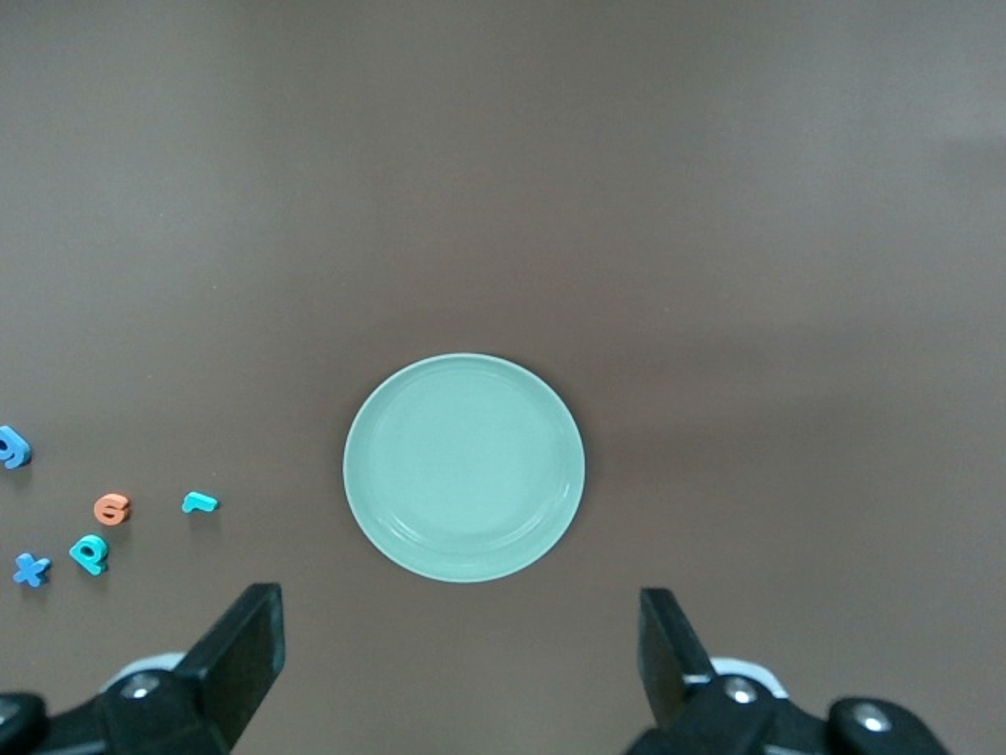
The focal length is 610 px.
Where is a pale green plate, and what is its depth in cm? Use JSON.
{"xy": [462, 464], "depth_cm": 52.2}
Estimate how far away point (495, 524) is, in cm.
53.3
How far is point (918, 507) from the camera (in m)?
0.542
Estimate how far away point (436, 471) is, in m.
0.523
